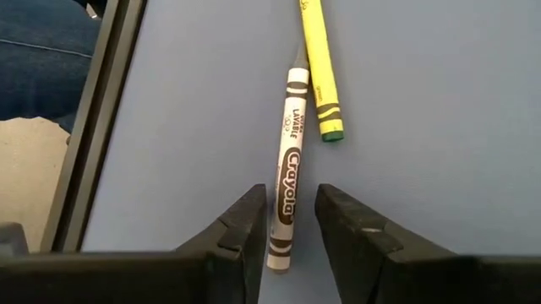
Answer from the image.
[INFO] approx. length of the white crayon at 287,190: 8.0 cm
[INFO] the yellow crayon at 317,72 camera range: 10.3 cm
